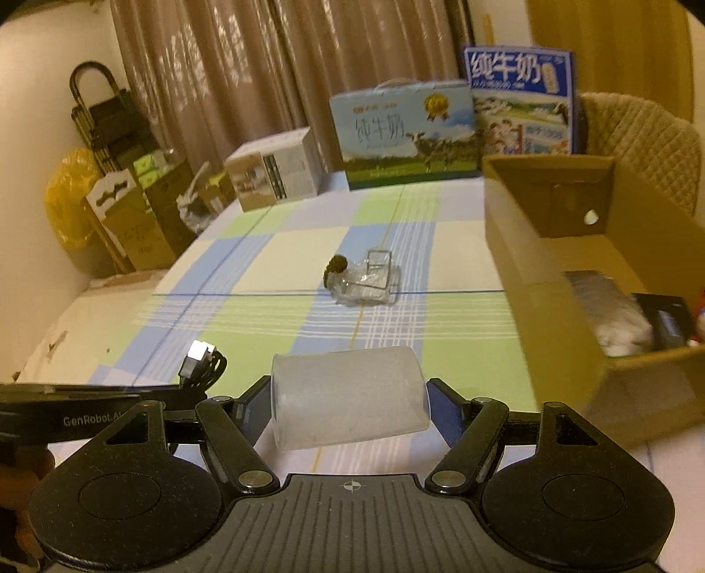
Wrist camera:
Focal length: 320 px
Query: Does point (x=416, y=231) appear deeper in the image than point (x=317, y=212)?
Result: no
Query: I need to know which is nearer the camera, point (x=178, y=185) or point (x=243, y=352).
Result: It's point (x=243, y=352).
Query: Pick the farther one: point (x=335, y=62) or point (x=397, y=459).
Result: point (x=335, y=62)
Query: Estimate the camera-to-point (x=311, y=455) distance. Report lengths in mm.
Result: Its depth is about 265 mm.
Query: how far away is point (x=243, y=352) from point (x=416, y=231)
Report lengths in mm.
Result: Close to 311 mm.
